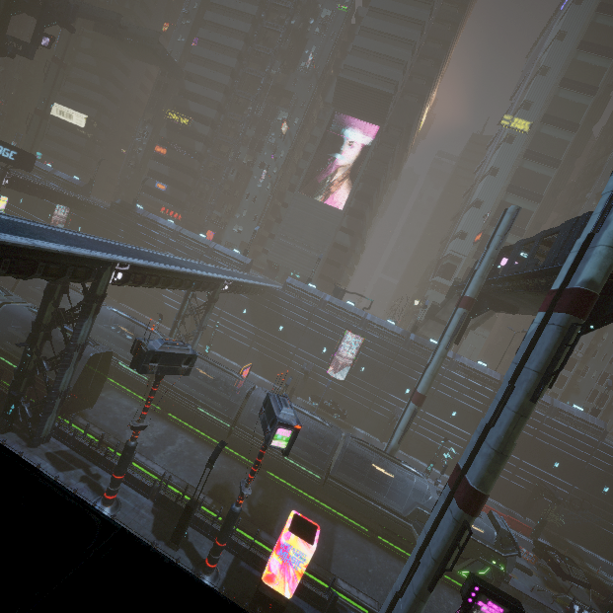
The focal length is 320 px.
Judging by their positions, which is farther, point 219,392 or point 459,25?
point 459,25

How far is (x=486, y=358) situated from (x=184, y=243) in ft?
224

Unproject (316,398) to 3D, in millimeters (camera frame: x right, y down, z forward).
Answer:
(1231, 11756, 40321)

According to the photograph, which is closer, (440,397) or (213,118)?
(440,397)

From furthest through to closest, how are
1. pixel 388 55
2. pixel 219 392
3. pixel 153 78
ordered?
pixel 153 78
pixel 388 55
pixel 219 392

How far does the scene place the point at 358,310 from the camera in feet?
137

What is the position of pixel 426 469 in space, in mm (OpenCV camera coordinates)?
(13305, 18050, 34948)

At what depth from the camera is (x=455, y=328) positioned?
85.9ft

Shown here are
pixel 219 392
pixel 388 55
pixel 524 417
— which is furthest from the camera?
pixel 388 55

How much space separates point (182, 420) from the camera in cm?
2775

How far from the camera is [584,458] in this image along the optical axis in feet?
119

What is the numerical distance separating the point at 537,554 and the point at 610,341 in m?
37.2

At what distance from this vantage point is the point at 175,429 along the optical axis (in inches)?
1047

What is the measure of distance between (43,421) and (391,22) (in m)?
63.9

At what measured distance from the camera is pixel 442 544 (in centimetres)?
1332

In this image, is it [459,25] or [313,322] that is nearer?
[313,322]

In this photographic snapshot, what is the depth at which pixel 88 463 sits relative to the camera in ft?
60.6

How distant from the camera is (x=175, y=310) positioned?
45.9 metres

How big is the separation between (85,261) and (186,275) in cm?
847

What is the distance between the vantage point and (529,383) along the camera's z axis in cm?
1265

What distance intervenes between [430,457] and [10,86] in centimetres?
10922

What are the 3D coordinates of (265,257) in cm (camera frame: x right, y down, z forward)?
(-765, -902, 5794)

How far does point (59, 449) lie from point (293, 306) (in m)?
28.5
